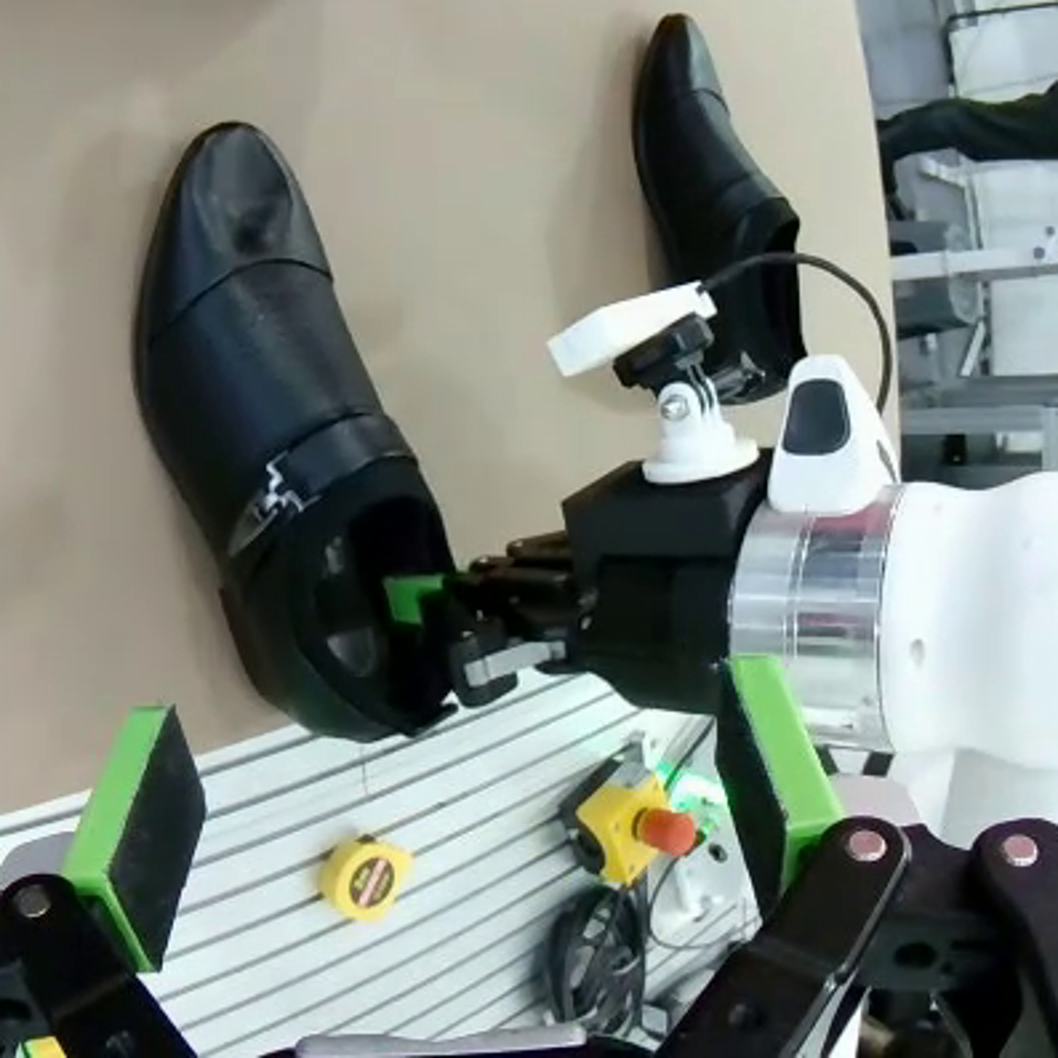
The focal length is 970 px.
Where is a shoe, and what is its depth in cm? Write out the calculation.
Pixel: (297, 478)
Edge pixels: (173, 182), (401, 731)
Size in pixels = √((401 - 173)² + (731 - 182)²) = 594 px
True size ≈ 25.0 cm
Depth = focal length · true size / size in pixels = 970 · 25.0 / 594 = 40.8 cm
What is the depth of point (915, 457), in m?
2.622
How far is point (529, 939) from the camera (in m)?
0.774
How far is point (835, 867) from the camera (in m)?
0.091
